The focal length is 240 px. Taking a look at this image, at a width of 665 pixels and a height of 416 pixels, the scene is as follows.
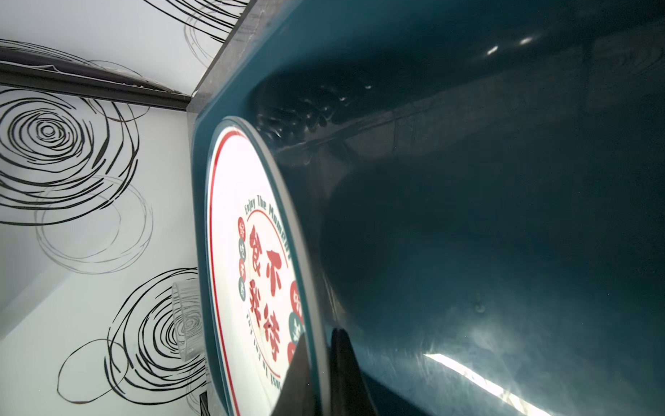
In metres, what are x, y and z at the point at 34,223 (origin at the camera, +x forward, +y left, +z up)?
(0.452, 0.595, -0.029)

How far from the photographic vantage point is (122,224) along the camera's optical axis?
0.541m

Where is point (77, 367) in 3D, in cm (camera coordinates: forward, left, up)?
(49.9, 55.2, -32.4)

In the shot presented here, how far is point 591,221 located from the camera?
0.087 metres

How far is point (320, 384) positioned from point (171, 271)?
69.2 centimetres

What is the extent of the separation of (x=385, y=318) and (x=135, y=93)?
70.1 centimetres

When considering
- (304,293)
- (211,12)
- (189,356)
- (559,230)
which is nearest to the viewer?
(304,293)

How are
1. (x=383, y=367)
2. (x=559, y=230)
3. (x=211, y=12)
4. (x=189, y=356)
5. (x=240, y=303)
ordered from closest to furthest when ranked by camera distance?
(x=559, y=230) → (x=383, y=367) → (x=240, y=303) → (x=211, y=12) → (x=189, y=356)

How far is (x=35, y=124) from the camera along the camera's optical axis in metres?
0.448

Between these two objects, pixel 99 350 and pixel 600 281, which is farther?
pixel 99 350

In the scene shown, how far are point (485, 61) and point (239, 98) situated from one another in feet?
0.459

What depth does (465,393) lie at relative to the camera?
0.404 feet

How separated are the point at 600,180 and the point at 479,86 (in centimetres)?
5.2

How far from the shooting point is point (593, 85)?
0.083m

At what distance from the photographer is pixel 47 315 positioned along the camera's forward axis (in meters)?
0.466

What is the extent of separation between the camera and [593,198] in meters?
0.086

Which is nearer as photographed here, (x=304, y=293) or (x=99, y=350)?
(x=304, y=293)

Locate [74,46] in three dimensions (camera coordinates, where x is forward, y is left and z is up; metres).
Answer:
(0.428, 0.488, 0.286)

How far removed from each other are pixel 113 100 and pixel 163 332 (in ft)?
1.761

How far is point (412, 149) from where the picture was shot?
0.130 meters

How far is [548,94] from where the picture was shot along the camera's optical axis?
9.1cm

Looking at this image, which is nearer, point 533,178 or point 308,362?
point 308,362

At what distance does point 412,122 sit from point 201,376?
82.9 cm
